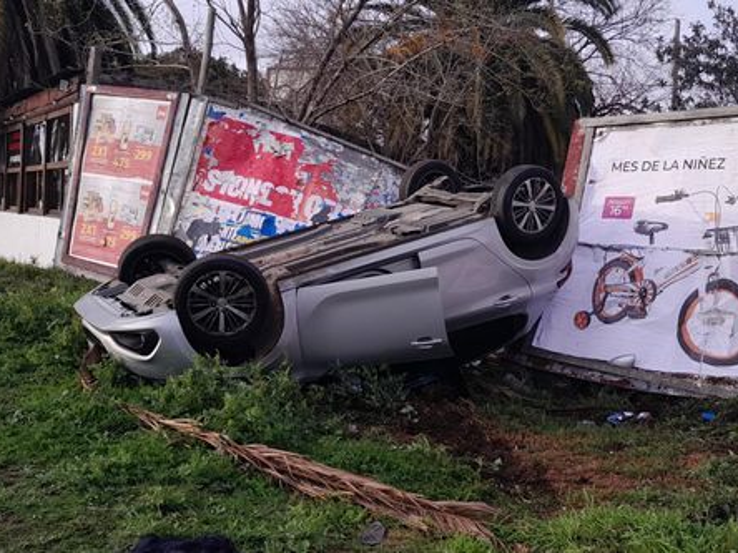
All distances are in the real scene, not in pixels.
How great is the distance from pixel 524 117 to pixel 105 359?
41.8 feet

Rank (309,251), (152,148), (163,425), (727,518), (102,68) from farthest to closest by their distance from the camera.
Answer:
(102,68)
(152,148)
(309,251)
(163,425)
(727,518)

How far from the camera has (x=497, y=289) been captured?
6423 millimetres

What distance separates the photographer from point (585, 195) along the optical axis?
8120mm

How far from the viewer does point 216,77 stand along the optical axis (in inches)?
652

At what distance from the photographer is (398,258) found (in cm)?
623

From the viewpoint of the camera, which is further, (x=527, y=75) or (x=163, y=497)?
(x=527, y=75)

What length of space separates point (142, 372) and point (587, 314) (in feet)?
11.8

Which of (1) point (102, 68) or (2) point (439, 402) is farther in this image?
(1) point (102, 68)

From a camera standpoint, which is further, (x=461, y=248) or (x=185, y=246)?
(x=185, y=246)

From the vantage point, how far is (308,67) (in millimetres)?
14054

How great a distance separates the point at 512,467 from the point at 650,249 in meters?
2.76

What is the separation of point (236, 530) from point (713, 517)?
2.21m

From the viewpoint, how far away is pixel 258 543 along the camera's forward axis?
12.8 feet

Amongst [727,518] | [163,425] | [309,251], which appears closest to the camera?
[727,518]

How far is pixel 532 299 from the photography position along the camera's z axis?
657 cm

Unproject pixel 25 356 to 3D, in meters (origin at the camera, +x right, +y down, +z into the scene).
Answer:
(-2.76, 0.64, 7.44)

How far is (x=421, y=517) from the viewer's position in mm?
4170

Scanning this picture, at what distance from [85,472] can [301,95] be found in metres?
9.93

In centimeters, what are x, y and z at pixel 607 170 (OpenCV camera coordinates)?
(213, -95, 807)

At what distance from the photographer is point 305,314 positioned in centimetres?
608

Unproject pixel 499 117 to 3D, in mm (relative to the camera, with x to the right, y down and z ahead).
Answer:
(2447, -2992, 17022)

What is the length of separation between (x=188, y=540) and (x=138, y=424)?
6.52 feet
